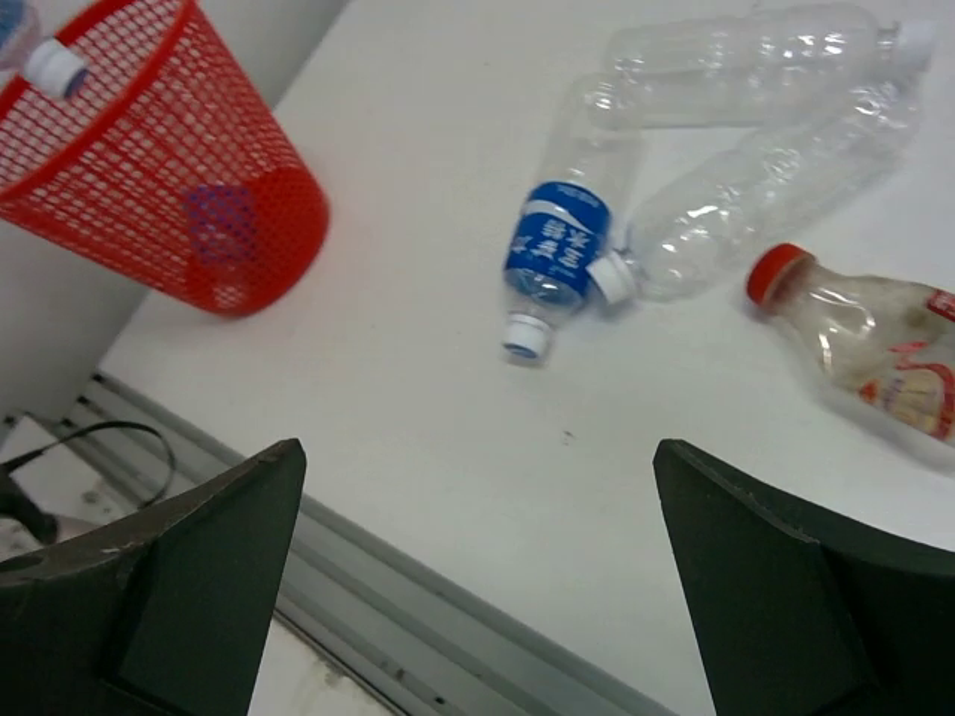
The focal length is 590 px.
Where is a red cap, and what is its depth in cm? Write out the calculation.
Position in the image: (781, 257)
Edge pixels: (749, 297), (797, 246)
Size in the image = √((797 - 749)² + (297 - 246)²) = 70 px
Actual size ≈ 3.9 cm
Depth = focal length × actual size / size in the image = 590 × 3.9 / 70 = 32.9 cm
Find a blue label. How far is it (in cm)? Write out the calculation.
Position in the image: (564, 220)
Edge pixels: (546, 275), (576, 187)
Size in the image = √((576 - 546)² + (275 - 187)²) = 93 px
Actual size ≈ 6.5 cm
Depth = focal length × actual size / size in the image = 590 × 6.5 / 93 = 41.2 cm
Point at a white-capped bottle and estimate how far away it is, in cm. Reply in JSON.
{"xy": [754, 67], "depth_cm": 42.7}
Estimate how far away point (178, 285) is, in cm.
53.1
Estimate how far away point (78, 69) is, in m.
0.379
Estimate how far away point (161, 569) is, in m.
0.086
